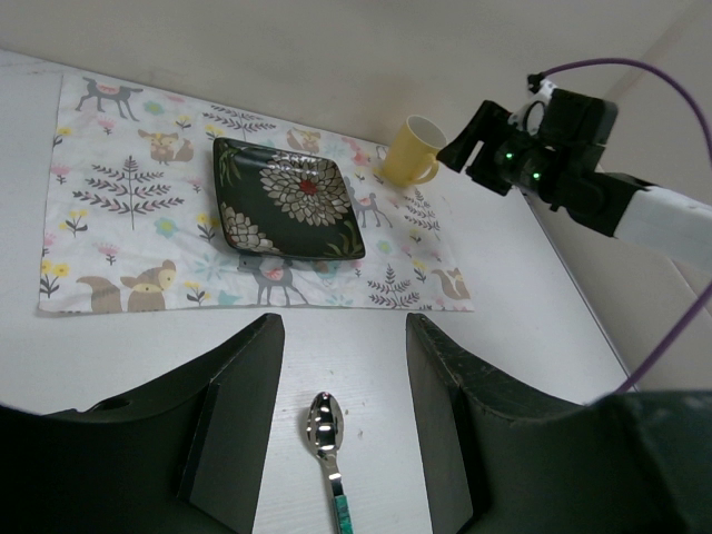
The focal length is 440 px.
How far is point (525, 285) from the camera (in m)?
0.77
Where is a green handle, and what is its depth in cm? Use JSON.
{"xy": [339, 501], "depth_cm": 40.2}
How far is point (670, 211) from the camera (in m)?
0.39
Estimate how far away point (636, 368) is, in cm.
79.6
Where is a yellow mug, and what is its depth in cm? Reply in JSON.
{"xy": [412, 164], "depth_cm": 71.4}
